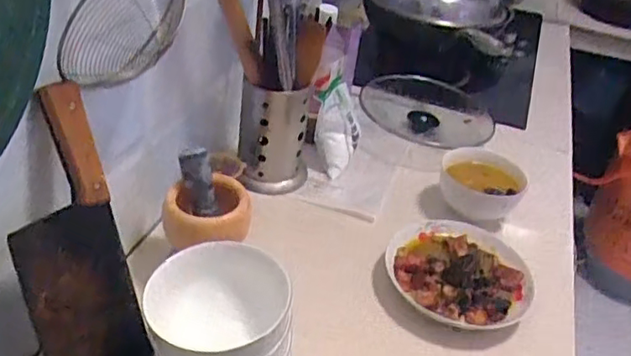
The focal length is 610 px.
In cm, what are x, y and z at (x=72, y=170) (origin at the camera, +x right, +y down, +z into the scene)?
(-22.1, -0.7, 54.9)

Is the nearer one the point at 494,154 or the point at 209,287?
the point at 209,287

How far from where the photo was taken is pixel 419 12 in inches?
46.44

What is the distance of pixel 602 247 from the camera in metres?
1.786

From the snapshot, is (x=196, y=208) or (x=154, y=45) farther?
(x=196, y=208)

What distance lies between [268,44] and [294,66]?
0.080 m

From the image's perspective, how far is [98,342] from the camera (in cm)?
58.7

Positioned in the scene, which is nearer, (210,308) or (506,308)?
(210,308)

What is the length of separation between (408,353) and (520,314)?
0.482ft

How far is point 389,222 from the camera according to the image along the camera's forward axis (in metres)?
0.931

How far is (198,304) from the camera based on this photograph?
594 mm

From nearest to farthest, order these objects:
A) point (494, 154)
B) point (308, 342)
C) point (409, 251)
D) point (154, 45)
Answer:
point (154, 45), point (308, 342), point (409, 251), point (494, 154)

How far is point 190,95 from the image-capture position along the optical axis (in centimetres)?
85.2

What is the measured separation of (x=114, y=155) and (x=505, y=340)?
1.712 ft

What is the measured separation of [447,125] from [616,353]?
1.236 m

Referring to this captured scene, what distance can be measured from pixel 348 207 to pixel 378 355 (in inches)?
10.98

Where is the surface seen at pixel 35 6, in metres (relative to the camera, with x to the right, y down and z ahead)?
(-0.155, -0.095, 0.333)

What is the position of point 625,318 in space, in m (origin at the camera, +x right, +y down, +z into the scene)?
(0.951, 0.431, 1.895)

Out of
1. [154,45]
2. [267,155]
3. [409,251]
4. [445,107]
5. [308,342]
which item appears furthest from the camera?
[445,107]

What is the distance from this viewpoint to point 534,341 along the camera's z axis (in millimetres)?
727

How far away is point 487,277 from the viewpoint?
783mm

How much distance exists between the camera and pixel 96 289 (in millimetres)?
579

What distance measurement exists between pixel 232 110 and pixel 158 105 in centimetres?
25.1
